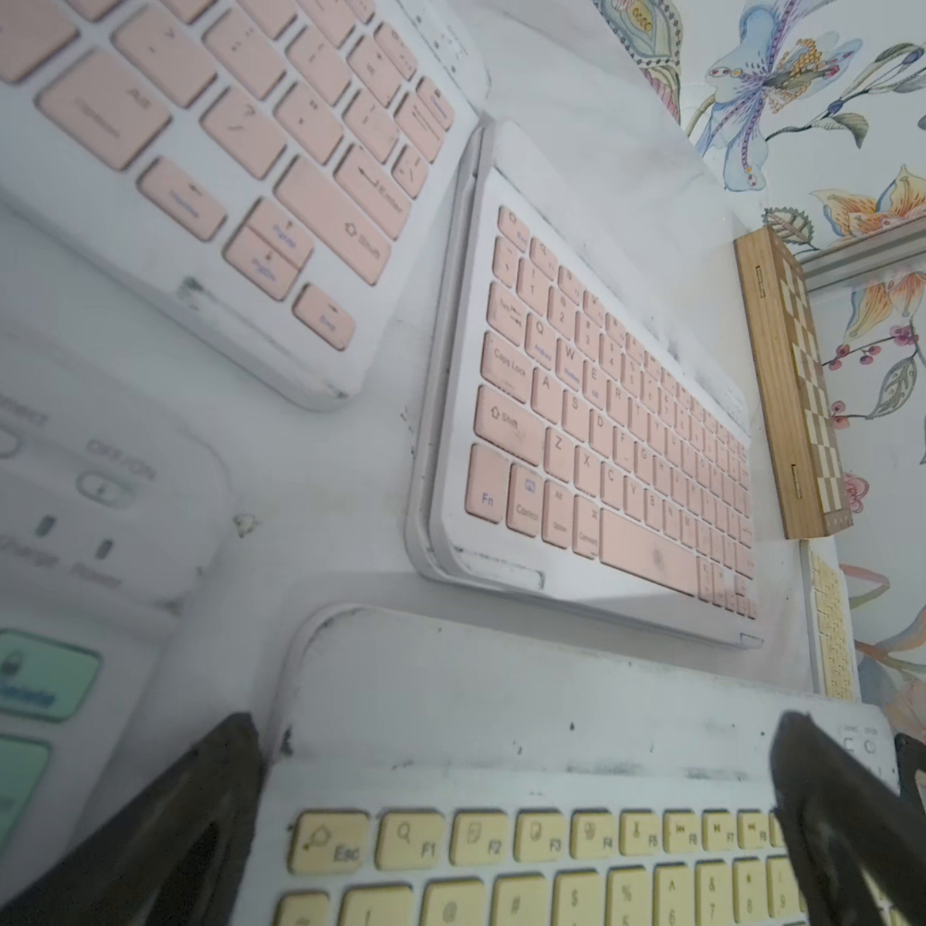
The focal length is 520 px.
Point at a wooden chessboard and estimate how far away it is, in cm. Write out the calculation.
Pixel: (782, 329)
Edges: (763, 229), (820, 535)
Apparent size = √((820 - 763)² + (535 - 229)²) = 311 px
Physical size ≈ 23.7 cm
Depth = focal length · physical size / apparent size = 520 · 23.7 / 311 = 39.6 cm
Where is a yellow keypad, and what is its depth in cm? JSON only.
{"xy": [591, 840], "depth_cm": 13.2}
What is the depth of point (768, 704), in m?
0.194
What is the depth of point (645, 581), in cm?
20.4
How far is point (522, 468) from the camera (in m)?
0.155
